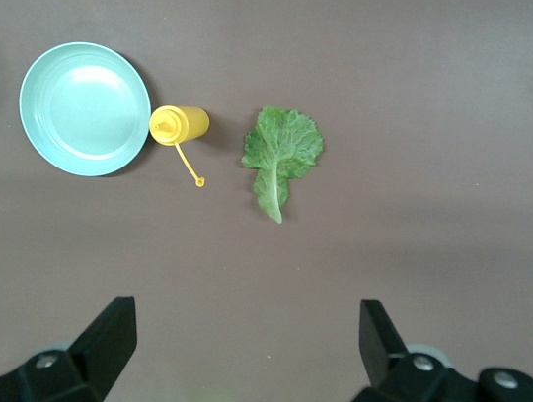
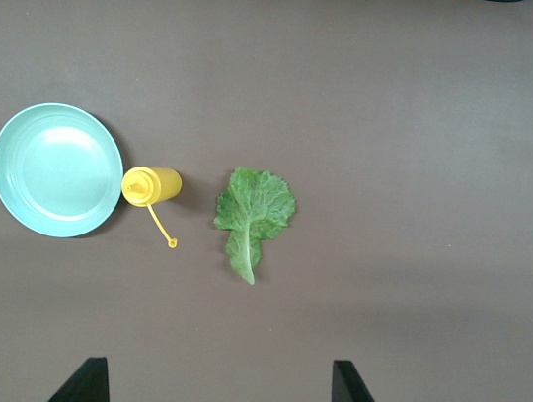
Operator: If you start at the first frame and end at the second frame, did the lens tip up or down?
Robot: up
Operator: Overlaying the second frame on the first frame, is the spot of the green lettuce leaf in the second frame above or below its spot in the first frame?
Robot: below
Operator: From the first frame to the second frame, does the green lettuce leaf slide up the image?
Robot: no
